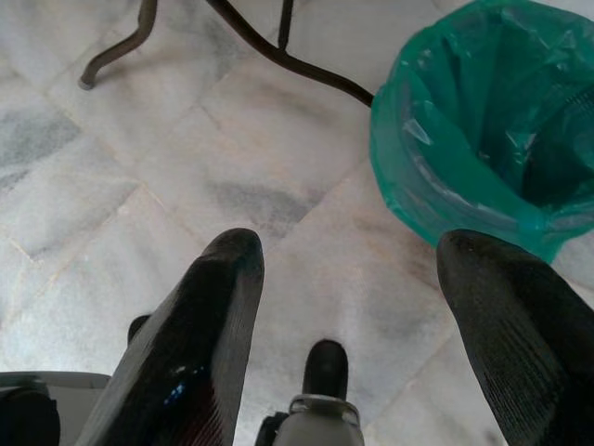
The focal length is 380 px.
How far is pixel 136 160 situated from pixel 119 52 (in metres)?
0.19

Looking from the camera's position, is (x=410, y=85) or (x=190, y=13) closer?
(x=410, y=85)

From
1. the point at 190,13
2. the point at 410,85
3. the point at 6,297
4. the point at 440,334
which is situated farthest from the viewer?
the point at 190,13

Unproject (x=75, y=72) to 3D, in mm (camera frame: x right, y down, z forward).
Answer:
(-474, -317, 796)

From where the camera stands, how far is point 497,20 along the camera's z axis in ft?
1.41

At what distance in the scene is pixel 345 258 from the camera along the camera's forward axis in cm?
65.5

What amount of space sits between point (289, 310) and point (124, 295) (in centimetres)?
29.7

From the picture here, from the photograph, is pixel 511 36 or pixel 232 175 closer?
pixel 511 36

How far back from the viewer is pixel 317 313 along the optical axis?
0.64m

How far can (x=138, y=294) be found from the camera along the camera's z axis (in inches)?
26.30

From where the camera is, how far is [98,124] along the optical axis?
2.482 feet

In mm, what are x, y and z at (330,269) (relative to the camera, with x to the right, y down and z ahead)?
(58, 86, 653)

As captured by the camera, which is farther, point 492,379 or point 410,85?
point 410,85

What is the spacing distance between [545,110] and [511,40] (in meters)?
0.12

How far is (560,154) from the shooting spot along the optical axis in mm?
491

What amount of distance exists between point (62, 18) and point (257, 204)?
64.2 cm

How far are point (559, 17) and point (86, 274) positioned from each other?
0.80 metres

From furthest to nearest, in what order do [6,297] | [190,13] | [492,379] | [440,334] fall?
[190,13]
[6,297]
[440,334]
[492,379]

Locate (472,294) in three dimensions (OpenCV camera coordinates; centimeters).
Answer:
(3.8, 1.6, 8.1)

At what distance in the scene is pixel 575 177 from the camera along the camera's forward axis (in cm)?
46.1

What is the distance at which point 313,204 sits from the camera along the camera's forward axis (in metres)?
0.68

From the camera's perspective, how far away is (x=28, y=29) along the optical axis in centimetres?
84.0

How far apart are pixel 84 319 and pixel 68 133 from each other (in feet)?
1.23
